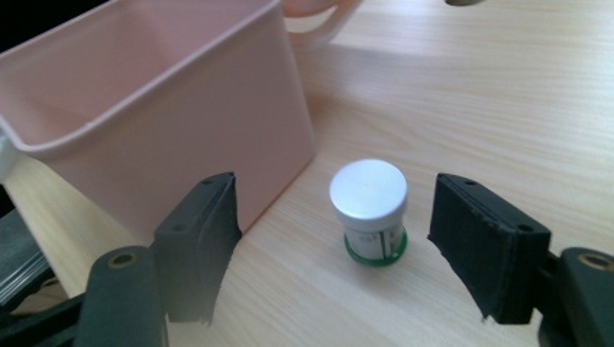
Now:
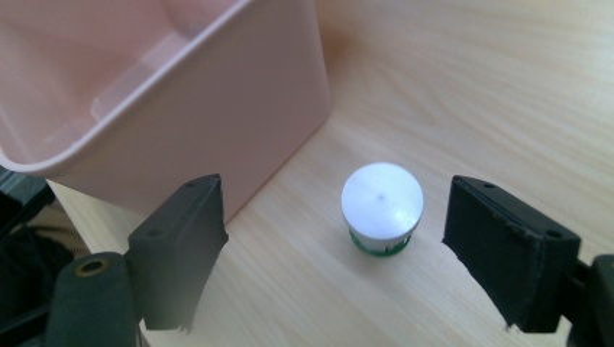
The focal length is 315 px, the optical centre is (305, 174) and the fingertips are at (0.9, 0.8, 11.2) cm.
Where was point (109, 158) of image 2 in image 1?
[113, 147]
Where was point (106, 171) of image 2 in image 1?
[108, 162]
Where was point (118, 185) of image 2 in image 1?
[117, 183]
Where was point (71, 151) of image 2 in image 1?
[82, 130]
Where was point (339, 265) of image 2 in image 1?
[338, 280]
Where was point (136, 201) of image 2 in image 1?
[135, 214]
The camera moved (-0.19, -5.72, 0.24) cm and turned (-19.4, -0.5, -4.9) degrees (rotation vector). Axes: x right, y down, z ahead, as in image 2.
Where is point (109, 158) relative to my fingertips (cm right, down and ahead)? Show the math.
Same point in image 1: (113, 147)
Lens distortion: small
Without the rotation = (113, 147) rotated by (19.4, 0.5, 4.9) degrees = (105, 14)
Parallax in y = 14 - 158 = -144 px
Pixels from centre = 14 - 174 = -160 px
Depth = (focal length * move down - pixels from centre * move ahead) / parallax = (315 * (-5.72) - (-160) * 0.24) / (-144) = (-1801.8 - (-38.4)) / (-144) = -1763.4 / (-144) = 12.2 cm
Right of the camera = (x - centre x) * depth / focal length = (109 - 305) * 12.2 / 315 = -7.6 cm
Down from the camera = (y - centre y) * depth / focal length = (158 - 174) * 12.2 / 315 = -0.6 cm
From the fingertips = (right, down, depth) - fingertips = (-7.6, -0.6, 12.2) - (0.9, 0.8, 11.2) = (-8.5, -1.4, 1.0) cm
Between the fingers? no
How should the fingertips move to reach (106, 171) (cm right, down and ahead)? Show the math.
Same point in image 1: (108, 162)
Lens distortion: small
Without the rotation = (108, 162) rotated by (19.4, 0.5, 4.9) degrees = (102, 31)
Parallax in y = 31 - 171 = -140 px
Pixels from centre = 31 - 174 = -143 px
Depth = (focal length * move down - pixels from centre * move ahead) / parallax = (315 * (-5.72) - (-143) * 0.24) / (-140) = (-1801.8 - (-34.32)) / (-140) = -1767.48 / (-140) = 12.6 cm
Right of the camera = (x - centre x) * depth / focal length = (106 - 305) * 12.6 / 315 = -8.0 cm
Down from the camera = (y - centre y) * depth / focal length = (171 - 174) * 12.6 / 315 = -0.1 cm
From the fingertips = (right, down, depth) - fingertips = (-8.0, -0.1, 12.6) - (0.9, 0.8, 11.2) = (-8.9, -0.9, 1.4) cm
Between the fingers? no
